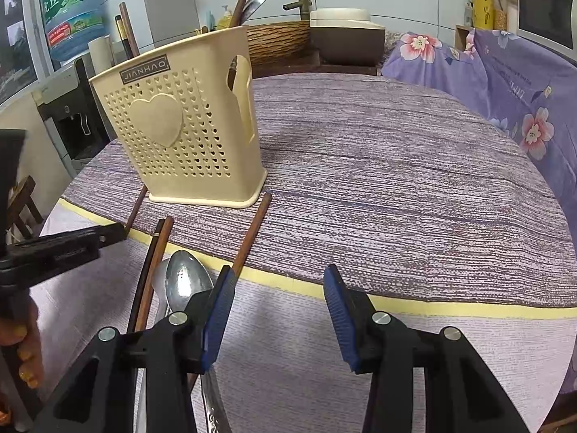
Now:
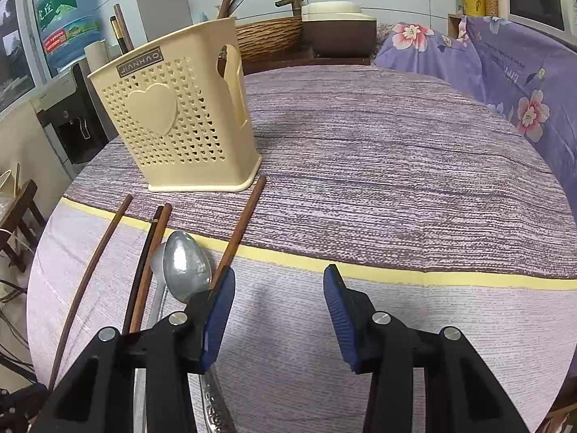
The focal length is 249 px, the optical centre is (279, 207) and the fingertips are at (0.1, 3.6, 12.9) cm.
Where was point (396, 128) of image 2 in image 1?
[404, 146]
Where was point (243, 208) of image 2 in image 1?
[247, 227]
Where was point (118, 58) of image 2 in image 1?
[122, 63]
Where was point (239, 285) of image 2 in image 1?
[242, 308]
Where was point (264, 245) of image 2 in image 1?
[269, 268]
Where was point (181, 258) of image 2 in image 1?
[185, 279]
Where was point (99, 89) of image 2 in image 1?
[101, 95]
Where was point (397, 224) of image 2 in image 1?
[403, 251]
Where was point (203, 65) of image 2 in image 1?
[212, 79]
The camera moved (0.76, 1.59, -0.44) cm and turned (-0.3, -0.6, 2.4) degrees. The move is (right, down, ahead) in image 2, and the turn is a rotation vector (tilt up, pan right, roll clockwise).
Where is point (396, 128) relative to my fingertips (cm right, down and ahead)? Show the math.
In image 1: (404, 146)
Lens distortion: too large to triangulate
Depth ≈ 27.5 cm
Right of the camera ≈ 14.7 cm
Down from the camera ≈ -9.9 cm
From the fingertips = (right, down, depth) - fingertips = (14.7, -9.9, 27.5) - (0.1, 3.6, 12.9) = (14.6, -13.5, 14.6) cm
Would the fingertips close on that exact spot? no
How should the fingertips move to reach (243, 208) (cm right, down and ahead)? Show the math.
In image 1: (247, 227)
Lens distortion: small
Corrected for the turn = (247, 227) rotated by (0.3, 0.6, -2.4) degrees = (250, 227)
Disparity in y = 227 - 208 = 19 px
Pixels from centre = 227 - 207 = 20 px
Depth = (focal length × move down - pixels from centre × move ahead) / disparity = (249 × 1.59 - 20 × (-0.44)) / 19 = (395.91 - (-8.8)) / 19 = 404.71 / 19 = 21.3 cm
Right of the camera = (x - centre x) × depth / focal length = (243 - 279) × 21.3 / 249 = -3.1 cm
Down from the camera = (y - centre y) × depth / focal length = (208 - 207) × 21.3 / 249 = 0.1 cm
From the fingertips = (right, down, depth) - fingertips = (-3.1, 0.1, 21.3) - (0.1, 3.6, 12.9) = (-3.2, -3.5, 8.4) cm
Would the fingertips close on that exact spot? no
